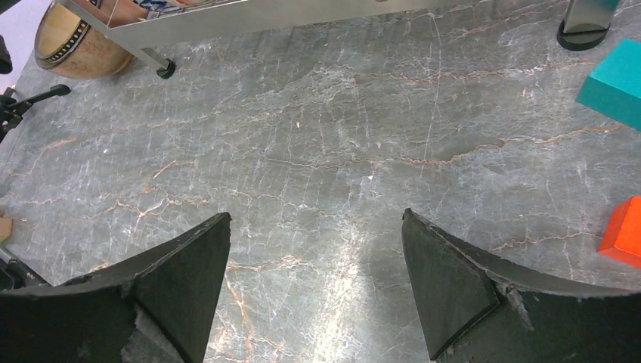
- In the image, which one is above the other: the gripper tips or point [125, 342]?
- The gripper tips appear above point [125, 342] in the image.
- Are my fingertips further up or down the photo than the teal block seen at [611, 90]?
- In the photo, the fingertips appear further down.
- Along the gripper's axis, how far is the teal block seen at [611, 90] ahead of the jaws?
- 2.1 inches in the pointing direction.
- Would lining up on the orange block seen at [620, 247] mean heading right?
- yes
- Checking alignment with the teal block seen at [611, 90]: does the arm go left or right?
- I'd say right.
